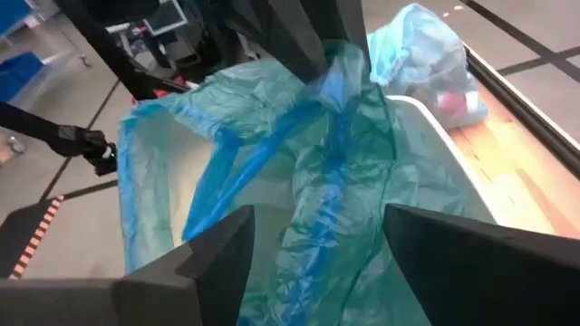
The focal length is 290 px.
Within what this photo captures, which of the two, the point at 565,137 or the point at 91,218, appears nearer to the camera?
the point at 565,137

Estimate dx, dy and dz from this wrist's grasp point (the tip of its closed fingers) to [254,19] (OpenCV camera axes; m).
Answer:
(-0.027, -0.082, 0.017)

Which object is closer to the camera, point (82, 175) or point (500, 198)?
point (500, 198)

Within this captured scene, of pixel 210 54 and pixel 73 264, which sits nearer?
pixel 73 264

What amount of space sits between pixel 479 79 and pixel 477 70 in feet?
0.075

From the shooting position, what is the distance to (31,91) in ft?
11.366

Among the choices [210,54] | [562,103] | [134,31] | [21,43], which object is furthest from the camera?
[21,43]

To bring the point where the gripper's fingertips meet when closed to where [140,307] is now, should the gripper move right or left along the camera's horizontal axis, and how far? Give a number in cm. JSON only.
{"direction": "left", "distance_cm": 3.2}

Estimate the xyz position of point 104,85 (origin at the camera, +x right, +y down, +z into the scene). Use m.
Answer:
(-2.146, -0.913, 3.350)

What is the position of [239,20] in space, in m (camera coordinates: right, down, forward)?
(-0.023, -0.066, 0.133)

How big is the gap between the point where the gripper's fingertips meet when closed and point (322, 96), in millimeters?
47

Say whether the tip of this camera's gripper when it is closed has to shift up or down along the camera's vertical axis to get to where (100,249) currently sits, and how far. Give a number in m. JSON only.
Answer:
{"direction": "down", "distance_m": 0.482}

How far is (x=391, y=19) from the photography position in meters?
2.450

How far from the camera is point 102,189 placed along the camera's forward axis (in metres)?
2.096

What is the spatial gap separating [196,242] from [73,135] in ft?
2.718

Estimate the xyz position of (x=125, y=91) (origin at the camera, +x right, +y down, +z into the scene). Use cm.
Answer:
(-176.3, -77.7, 310.4)

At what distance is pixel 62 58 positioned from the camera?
13.299ft

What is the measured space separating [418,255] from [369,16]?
2.916 meters

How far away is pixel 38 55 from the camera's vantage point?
3.966 m

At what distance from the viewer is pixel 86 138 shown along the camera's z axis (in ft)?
2.447

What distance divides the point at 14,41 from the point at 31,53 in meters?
0.326

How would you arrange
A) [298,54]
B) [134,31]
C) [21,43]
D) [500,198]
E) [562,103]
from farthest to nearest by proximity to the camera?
[21,43], [134,31], [562,103], [500,198], [298,54]

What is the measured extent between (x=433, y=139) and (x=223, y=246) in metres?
0.192

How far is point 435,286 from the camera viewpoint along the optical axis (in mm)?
76

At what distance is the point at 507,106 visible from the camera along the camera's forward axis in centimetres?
56.3

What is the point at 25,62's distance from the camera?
3.577m

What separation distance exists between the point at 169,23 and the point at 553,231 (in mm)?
2479
